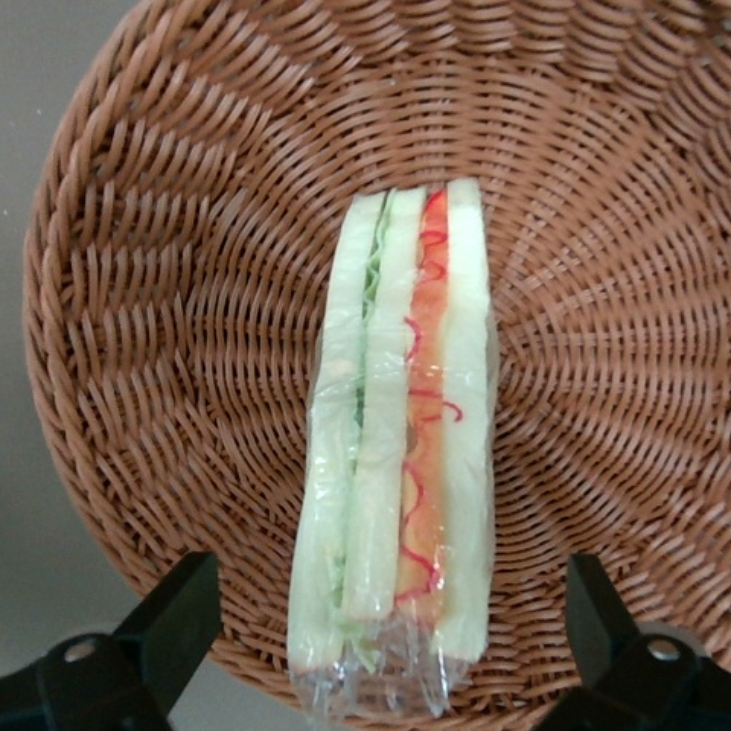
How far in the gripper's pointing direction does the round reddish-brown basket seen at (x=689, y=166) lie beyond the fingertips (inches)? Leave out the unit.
2.7
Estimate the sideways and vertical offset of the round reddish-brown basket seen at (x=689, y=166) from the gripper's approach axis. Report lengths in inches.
4.0 right, 4.6 up
